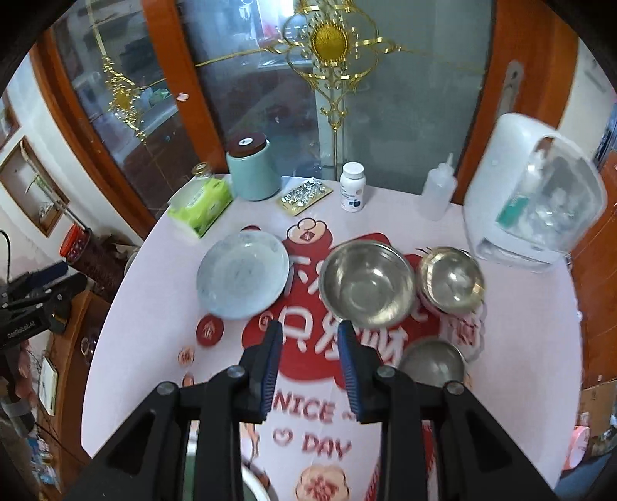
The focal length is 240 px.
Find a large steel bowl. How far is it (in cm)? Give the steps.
Pixel: (366, 283)
Opposite edges: (318, 284), (416, 284)
Size in the image = 416 - 318 = 98 px
Actual size ~ 15.2 cm
Depth = focal length * actual size / size in the image = 240 * 15.2 / 98 = 37.2 cm
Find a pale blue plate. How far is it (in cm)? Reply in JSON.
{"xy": [243, 274], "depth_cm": 42.8}
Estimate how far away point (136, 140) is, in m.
0.61
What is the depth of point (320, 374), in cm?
33.1
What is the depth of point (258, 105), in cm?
43.7
